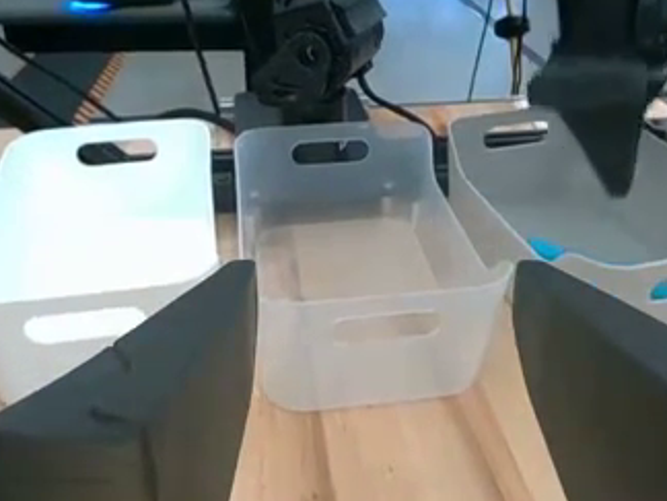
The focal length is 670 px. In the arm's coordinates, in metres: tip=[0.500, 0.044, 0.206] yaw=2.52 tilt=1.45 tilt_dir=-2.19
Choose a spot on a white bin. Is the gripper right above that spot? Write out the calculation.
White bin: pixel (83, 250)
Going straight down, the gripper lands: below the picture
Offset right in the picture ≈ -0.187 m
Offset up in the picture ≈ 0.310 m
Picture right, in the arm's axes = (cos(yaw), sin(yaw)) = (cos(2.52), sin(2.52)) = (-0.813, 0.582)
Picture up, in the arm's axes = (-sin(yaw), cos(yaw)) = (-0.582, -0.813)
Move = offset right × picture right + offset up × picture up = -0.187 × (-0.813, 0.582) + 0.310 × (-0.582, -0.813) = (-0.028, -0.361) m
Goal = tip + move = (0.500, 0.044) + (-0.028, -0.361) = (0.472, -0.317) m
Distance to move = √((-0.028)² + (-0.361)²) = 0.362 m
Lined up (within 0.02 m)? 0.362 ≥ 0.02, so no
